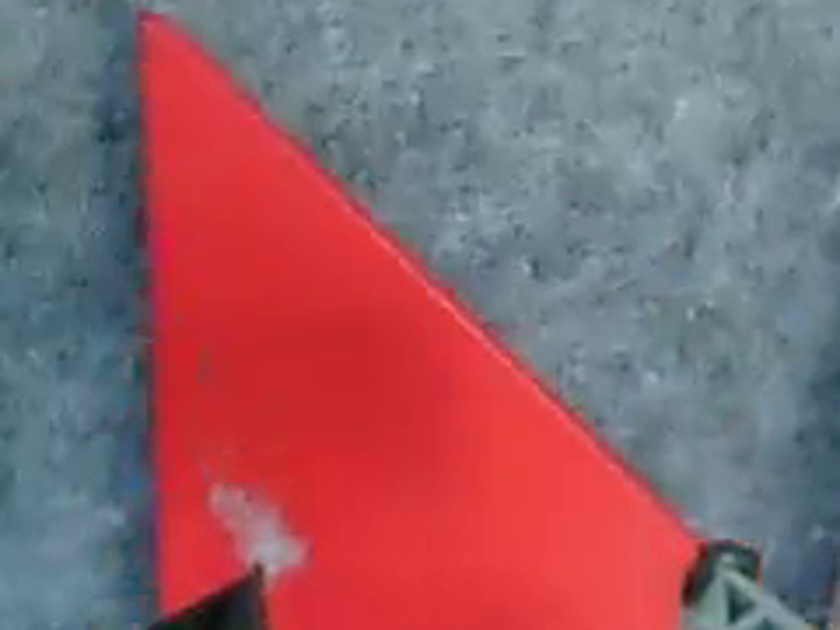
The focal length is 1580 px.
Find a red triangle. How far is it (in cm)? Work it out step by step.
Position in the image: (351, 442)
Edges: (161, 596), (453, 299)
Apparent size = √((453 − 161)² + (596 − 299)²) = 417 px
Actual size ≈ 4.3 cm
Distance = focal length × actual size / apparent size = 1580 × 4.3 / 417 = 16.3 cm
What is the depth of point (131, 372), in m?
0.17
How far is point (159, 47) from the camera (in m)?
0.15
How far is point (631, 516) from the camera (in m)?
0.15
